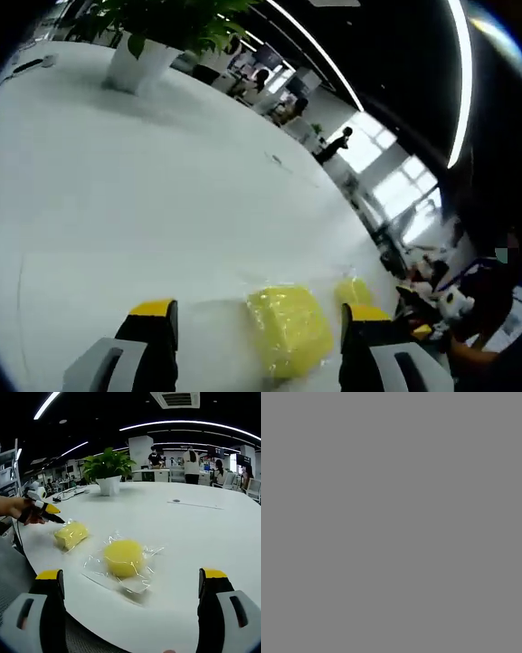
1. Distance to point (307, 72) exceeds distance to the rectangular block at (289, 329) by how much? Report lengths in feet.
17
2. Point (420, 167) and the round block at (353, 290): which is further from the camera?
point (420, 167)
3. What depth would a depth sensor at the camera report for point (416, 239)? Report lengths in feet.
11
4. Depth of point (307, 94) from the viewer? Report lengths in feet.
11
